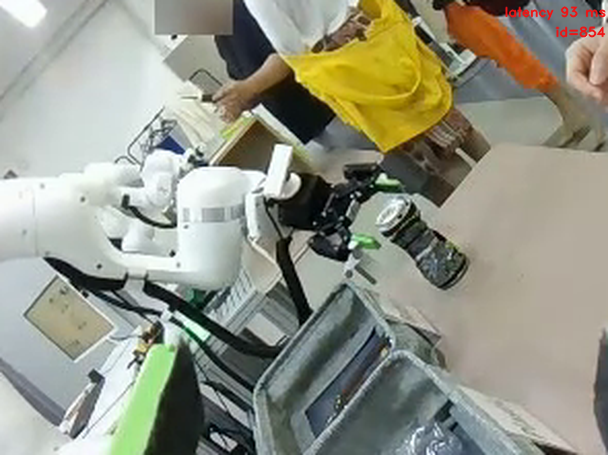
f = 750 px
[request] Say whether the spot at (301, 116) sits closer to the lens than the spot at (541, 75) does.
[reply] no
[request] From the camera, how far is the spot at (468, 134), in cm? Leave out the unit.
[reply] 248.6
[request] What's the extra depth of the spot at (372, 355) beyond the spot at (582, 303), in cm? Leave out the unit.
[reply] 29.6
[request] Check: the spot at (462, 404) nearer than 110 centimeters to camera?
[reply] yes
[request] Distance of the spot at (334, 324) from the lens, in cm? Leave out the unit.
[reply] 103.6
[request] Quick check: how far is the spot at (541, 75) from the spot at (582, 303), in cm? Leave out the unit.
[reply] 174.8
